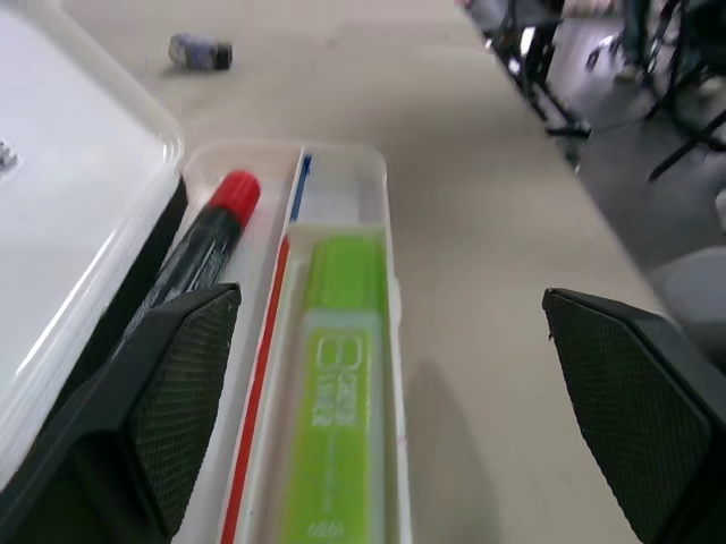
Q: Find which of the green marker at (339, 374) and point (347, 296) lies farther from the camera.
(A) point (347, 296)
(B) the green marker at (339, 374)
A: (A) point (347, 296)
Q: Is point (190, 444) nearer the camera than the red marker at (216, 234), or is it the reverse?
(A) the red marker at (216, 234)
(B) point (190, 444)
A: (B) point (190, 444)
Q: What's farther from the viewpoint: point (483, 50) or point (185, 171)?
(A) point (185, 171)
(B) point (483, 50)
A: (B) point (483, 50)
Q: Quick sanity check: point (297, 477) more than 200 mm out from the camera?
(A) Yes
(B) No
A: (B) No
Q: Say the depth of point (69, 68).
(A) 844 mm
(B) 179 mm
(C) 82 mm
(D) 388 mm
A: (B) 179 mm
